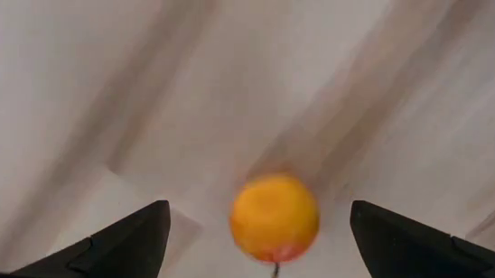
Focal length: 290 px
Measure the width of the small orange fruit from the image. (Unit: m)

0.030 m

What distance separates the small orange fruit from the camera, in m?

0.093 m

